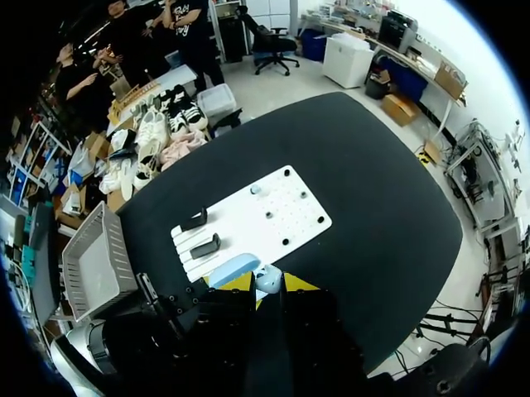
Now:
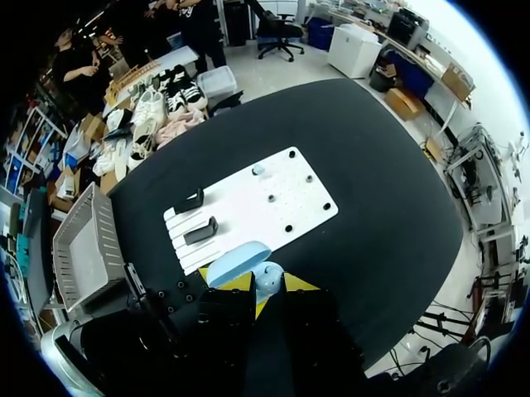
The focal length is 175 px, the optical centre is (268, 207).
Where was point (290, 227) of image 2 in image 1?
[286, 241]
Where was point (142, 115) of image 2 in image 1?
[146, 135]
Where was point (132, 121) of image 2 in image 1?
[135, 141]
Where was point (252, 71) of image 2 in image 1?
[249, 87]
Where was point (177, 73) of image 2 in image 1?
[177, 93]
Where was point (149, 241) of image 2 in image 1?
[157, 256]
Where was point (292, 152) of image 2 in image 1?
[287, 171]
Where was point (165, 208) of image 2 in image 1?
[172, 226]
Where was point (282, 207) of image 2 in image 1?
[279, 222]
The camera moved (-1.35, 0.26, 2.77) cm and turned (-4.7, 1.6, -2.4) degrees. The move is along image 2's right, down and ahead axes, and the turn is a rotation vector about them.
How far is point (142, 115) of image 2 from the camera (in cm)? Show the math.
Same point in image 1: (146, 135)
Lens distortion: too large to triangulate
Estimated depth ≈ 60.5 cm
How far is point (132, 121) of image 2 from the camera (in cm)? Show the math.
Same point in image 1: (135, 141)
Lens distortion: too large to triangulate
Estimated depth ≈ 59.5 cm
